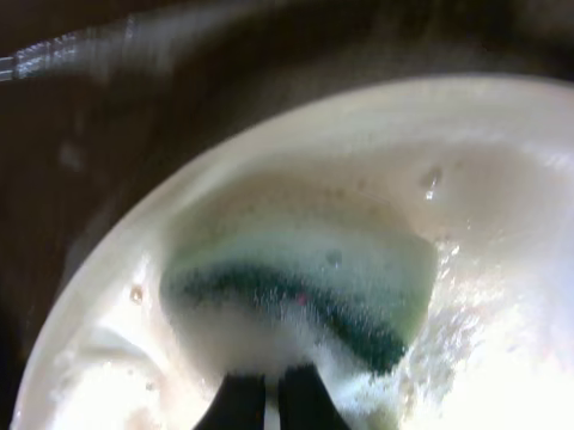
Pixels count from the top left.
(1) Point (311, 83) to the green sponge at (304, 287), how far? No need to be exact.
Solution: around 5cm
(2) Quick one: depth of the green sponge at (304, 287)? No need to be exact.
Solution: around 9cm
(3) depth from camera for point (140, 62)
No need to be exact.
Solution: around 8cm
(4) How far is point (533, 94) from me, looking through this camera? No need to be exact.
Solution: around 9cm
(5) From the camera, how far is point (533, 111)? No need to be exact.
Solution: around 9cm
